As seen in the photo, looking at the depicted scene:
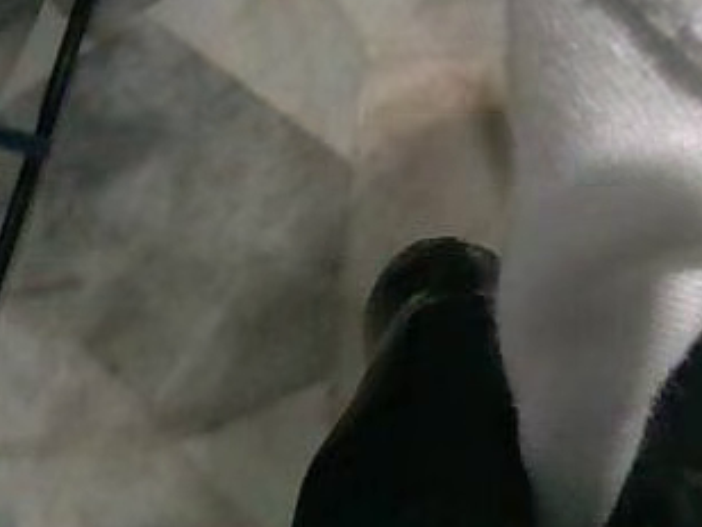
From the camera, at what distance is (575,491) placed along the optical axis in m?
0.06

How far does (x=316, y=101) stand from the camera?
815 millimetres

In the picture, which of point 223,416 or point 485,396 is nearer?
point 485,396

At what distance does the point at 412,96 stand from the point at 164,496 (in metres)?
0.40

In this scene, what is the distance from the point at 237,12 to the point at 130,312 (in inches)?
11.48

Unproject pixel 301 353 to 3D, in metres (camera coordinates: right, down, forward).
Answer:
(-0.040, 0.075, 0.785)

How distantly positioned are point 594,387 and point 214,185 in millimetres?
805

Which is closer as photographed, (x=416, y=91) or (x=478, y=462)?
(x=478, y=462)

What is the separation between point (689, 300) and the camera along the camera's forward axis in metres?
0.06

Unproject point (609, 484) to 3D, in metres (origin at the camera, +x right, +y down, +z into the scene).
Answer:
(0.017, 0.015, 0.059)

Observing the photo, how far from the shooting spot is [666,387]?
6.0cm

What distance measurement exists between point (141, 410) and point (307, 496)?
814mm

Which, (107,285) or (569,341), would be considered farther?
(107,285)

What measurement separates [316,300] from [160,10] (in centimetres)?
33.8

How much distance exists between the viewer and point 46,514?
87.5 cm

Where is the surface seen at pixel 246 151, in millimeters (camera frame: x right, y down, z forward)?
(-91, -100, 840)

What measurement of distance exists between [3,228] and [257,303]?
0.28 meters

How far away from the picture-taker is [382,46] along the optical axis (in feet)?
2.61

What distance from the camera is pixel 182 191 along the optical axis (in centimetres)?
86.4

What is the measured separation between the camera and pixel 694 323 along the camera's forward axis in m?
0.06

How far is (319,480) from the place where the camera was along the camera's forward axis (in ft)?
0.20
